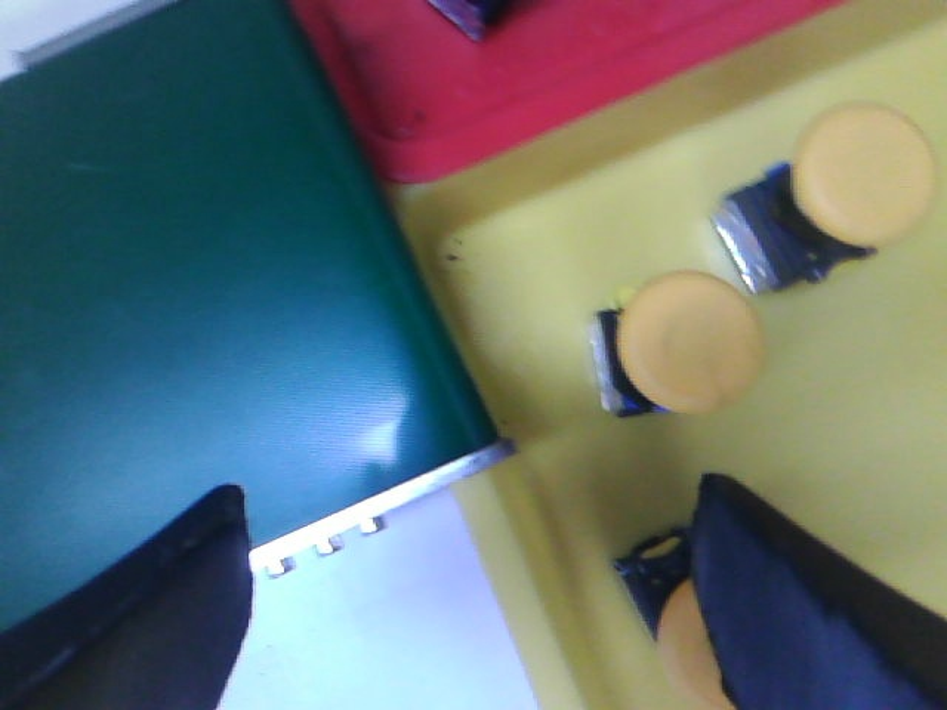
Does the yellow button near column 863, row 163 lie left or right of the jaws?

Right.

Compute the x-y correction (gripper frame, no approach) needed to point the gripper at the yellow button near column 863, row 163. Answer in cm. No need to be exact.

Right by 10 centimetres; up by 5 centimetres.

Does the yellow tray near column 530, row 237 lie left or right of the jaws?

Right.

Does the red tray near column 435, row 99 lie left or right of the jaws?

Left.

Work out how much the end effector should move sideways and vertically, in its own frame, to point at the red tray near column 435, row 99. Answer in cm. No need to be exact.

Left by 2 centimetres; up by 6 centimetres.

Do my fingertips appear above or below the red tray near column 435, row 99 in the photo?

Below.

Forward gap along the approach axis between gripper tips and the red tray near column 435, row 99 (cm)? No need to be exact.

20 centimetres.

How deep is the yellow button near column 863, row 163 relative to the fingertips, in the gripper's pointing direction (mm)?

105 millimetres.

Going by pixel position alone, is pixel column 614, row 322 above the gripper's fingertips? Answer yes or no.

Yes.

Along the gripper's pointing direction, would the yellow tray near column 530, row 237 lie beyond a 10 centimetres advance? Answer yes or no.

Yes.

